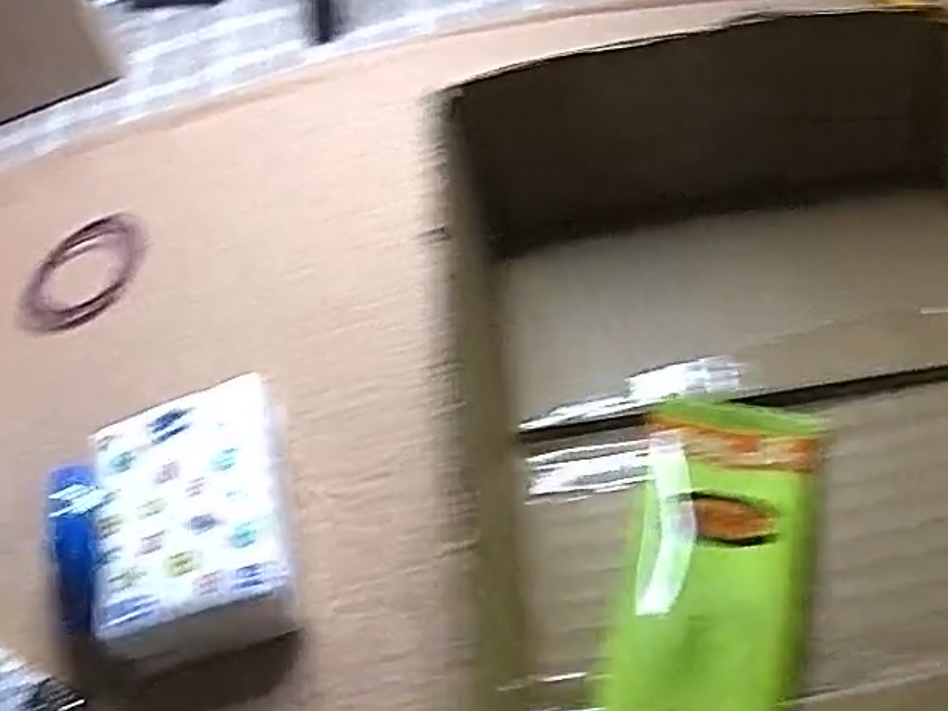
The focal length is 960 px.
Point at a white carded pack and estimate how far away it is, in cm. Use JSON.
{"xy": [196, 534], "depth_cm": 25.5}
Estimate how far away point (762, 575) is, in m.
0.210
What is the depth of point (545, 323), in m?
0.279
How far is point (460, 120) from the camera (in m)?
0.264
